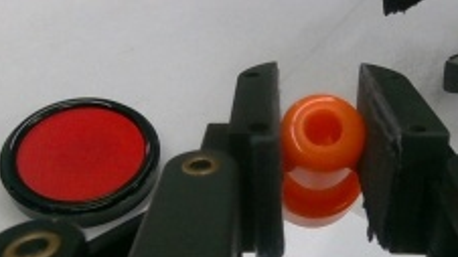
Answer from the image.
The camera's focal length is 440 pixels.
Any idea how wide the red disc at (x=84, y=148) is?
Answer: About 5.6 centimeters.
What's the distance to the red disc at (x=84, y=148) from the camera position?
Answer: About 20.6 centimeters.
